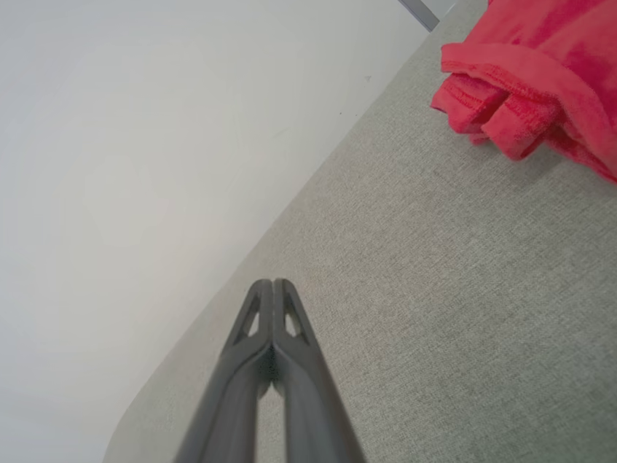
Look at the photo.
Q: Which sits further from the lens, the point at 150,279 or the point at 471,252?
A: That's the point at 150,279.
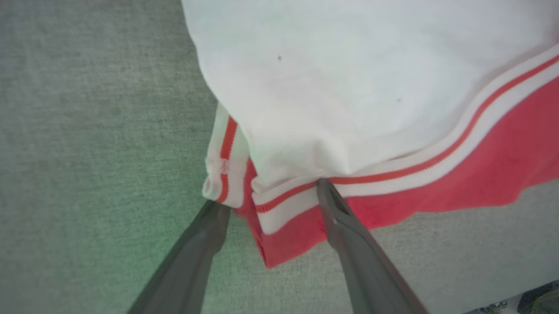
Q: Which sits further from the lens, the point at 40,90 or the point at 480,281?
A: That's the point at 480,281.
